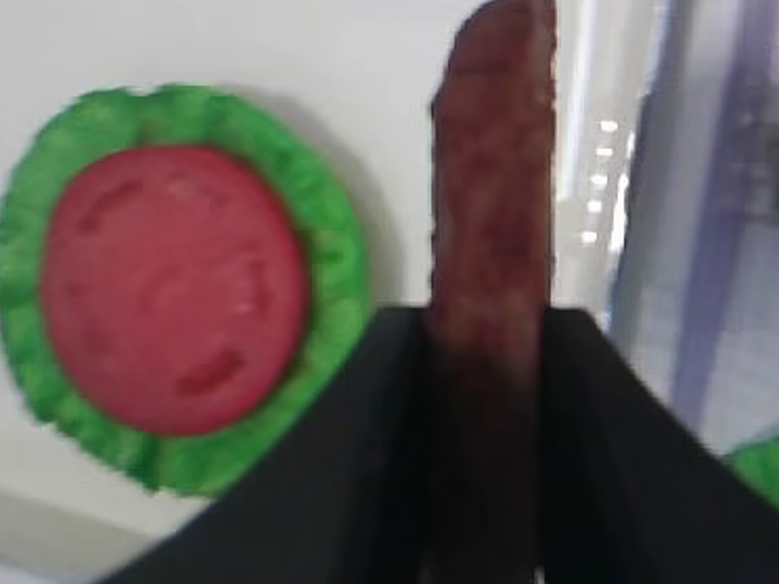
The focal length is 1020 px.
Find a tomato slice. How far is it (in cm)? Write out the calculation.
Location: (172, 279)
Endpoints: (173, 147), (173, 434)
Size in the image = 434 − 147 = 287 px
Real size ≈ 8.2 cm
Depth = focal length × real size / size in the image = 1020 × 8.2 / 287 = 29.1 cm
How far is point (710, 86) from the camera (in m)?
0.29
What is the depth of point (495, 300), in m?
0.11
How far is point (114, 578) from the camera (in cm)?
6.6
